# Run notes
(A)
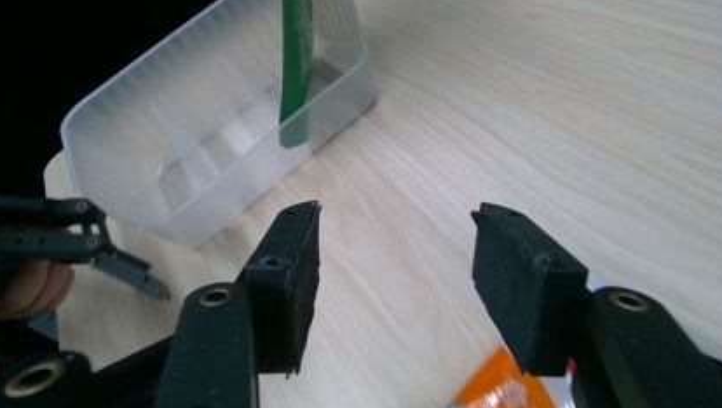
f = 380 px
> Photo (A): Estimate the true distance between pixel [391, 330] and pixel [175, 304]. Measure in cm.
17.6 centimetres.
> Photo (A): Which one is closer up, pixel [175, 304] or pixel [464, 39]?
Pixel [175, 304].
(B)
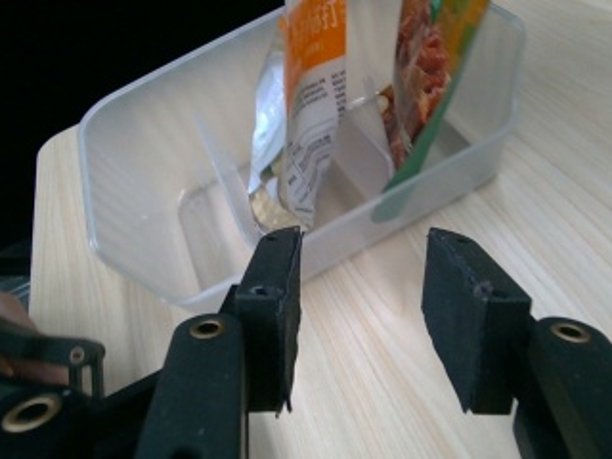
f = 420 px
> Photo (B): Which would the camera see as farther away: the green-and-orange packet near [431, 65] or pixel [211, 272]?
Pixel [211, 272].
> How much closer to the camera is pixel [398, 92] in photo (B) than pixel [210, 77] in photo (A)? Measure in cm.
11.0 centimetres.
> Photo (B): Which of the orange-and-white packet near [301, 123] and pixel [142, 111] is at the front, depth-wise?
The orange-and-white packet near [301, 123].
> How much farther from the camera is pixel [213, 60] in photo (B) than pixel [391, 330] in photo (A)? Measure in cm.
4.6 centimetres.
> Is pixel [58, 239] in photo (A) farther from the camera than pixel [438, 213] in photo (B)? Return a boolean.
False
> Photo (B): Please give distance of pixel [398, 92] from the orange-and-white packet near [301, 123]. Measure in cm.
7.5 centimetres.
